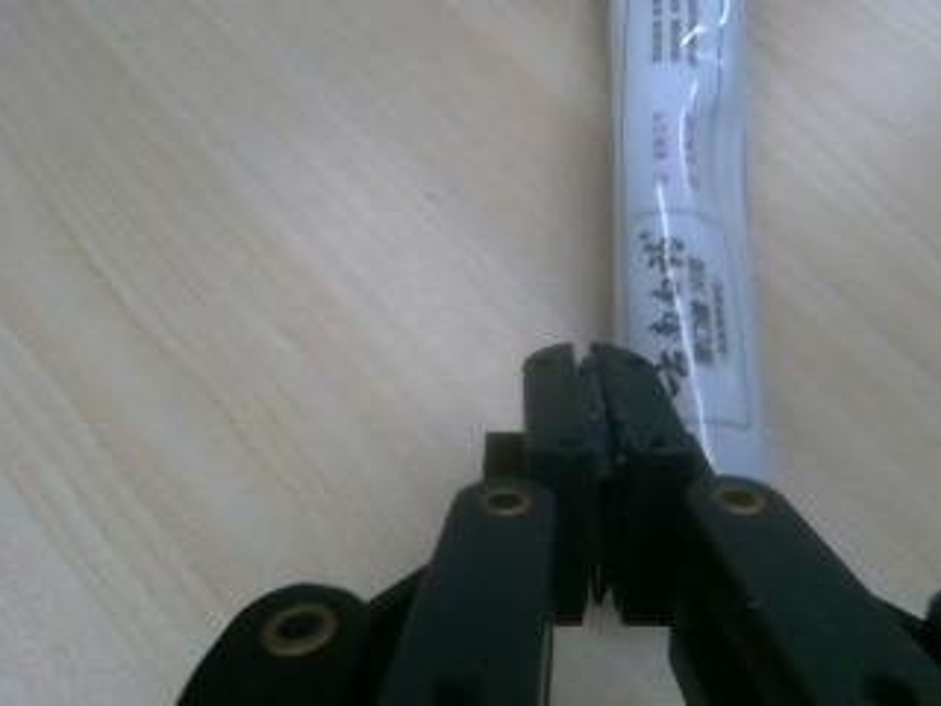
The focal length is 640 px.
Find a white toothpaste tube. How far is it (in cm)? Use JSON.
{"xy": [686, 319], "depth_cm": 13.2}
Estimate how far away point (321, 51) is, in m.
0.17
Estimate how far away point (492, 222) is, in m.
0.16
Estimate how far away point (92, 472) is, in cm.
13.1
